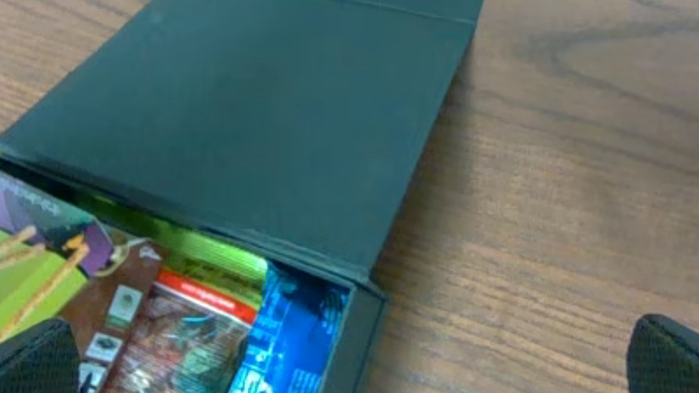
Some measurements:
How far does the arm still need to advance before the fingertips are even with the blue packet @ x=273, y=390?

Estimated 118 mm.

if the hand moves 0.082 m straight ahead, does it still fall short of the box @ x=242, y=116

yes

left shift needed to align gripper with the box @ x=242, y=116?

yes

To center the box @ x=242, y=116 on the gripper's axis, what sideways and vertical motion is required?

In the gripper's frame, pointing the fingers straight at the box @ x=242, y=116 calls for a shift of 54 mm left and 32 mm down.

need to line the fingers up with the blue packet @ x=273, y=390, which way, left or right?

Should be left.

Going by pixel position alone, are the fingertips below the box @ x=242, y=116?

Yes.

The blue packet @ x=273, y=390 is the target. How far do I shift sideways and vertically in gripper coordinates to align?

It's 33 mm left and 135 mm down in the gripper's frame.

